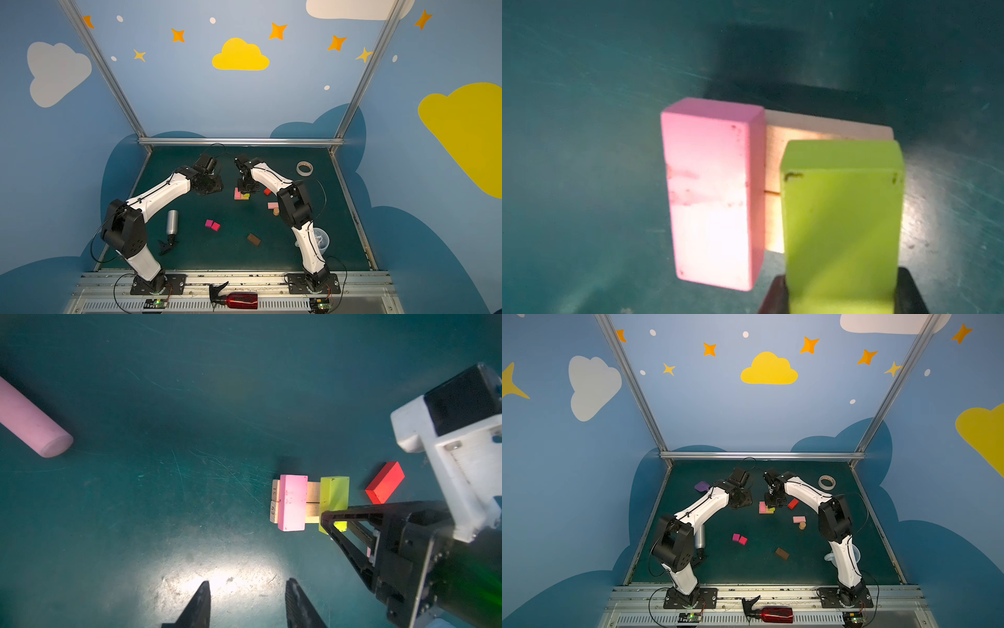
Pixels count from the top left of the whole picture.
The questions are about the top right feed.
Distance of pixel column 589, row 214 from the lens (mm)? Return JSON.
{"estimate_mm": 178}
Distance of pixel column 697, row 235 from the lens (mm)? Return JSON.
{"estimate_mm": 119}
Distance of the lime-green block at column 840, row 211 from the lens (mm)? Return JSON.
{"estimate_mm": 74}
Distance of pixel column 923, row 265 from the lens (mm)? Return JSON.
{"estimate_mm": 126}
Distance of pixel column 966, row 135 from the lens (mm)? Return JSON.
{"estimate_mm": 98}
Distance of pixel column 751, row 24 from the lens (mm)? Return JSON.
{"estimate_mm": 111}
